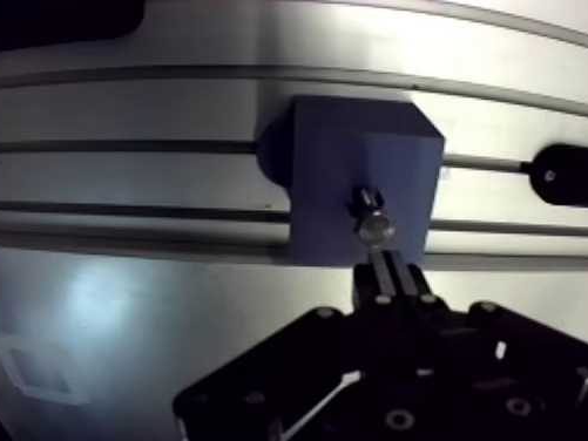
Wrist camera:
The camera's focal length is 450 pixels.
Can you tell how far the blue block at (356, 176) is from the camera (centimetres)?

22.1cm

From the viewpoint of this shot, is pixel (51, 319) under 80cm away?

yep

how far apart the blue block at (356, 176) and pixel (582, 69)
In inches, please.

7.5in

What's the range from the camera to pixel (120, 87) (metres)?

0.266m

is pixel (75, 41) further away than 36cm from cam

nope

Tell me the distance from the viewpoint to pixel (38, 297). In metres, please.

0.338m

